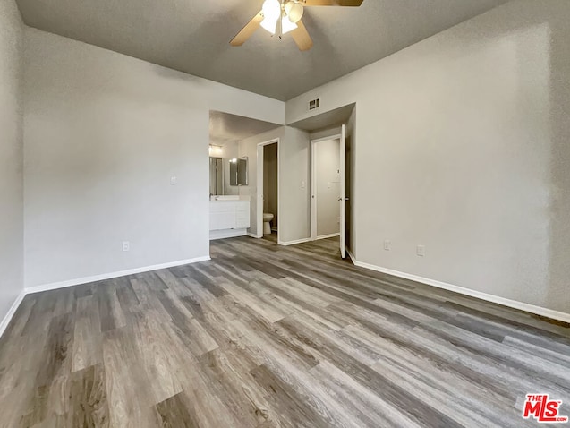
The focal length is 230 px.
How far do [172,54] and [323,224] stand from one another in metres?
3.93

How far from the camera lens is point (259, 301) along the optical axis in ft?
7.12

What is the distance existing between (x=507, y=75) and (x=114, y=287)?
431cm

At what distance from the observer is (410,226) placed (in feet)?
9.05

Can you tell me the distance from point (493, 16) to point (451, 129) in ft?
3.20

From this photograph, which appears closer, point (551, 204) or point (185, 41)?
point (551, 204)

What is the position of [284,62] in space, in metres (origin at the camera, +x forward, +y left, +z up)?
(3.05, 0.01, 1.97)

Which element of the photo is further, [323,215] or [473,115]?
[323,215]

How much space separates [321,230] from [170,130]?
3472 millimetres

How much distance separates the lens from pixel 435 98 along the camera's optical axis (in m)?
2.51

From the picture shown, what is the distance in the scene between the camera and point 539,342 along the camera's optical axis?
1.58m

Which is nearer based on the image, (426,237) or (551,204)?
(551,204)

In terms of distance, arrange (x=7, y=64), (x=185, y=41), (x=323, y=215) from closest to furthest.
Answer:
(x=7, y=64) < (x=185, y=41) < (x=323, y=215)

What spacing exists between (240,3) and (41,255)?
3.13m

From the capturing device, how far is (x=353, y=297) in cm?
226

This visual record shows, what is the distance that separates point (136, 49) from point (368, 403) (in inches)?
152

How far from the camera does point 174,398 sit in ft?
3.65

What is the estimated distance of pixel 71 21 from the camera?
7.45 feet

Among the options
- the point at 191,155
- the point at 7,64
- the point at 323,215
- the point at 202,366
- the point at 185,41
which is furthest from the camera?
the point at 323,215

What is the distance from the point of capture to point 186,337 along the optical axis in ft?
5.32

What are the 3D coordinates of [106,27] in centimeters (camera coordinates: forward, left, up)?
(235, 179, 188)

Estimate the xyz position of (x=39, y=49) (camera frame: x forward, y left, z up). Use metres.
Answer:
(2.37, 2.49, 1.67)

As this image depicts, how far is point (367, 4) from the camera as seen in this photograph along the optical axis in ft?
6.86
